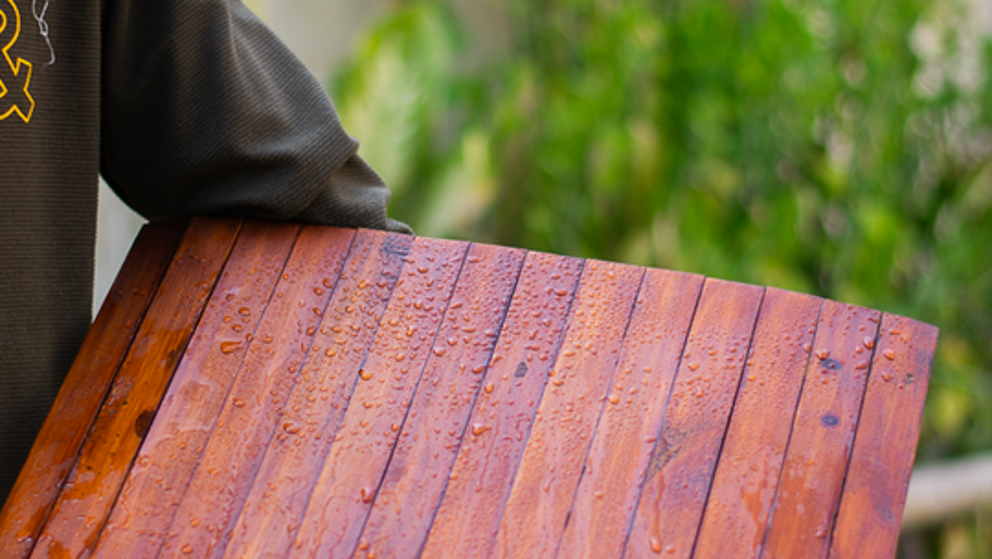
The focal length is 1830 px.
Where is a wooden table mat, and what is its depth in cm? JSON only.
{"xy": [482, 477], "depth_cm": 114.5}
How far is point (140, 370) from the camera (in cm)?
121.4
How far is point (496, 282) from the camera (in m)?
1.23
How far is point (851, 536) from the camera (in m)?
1.11
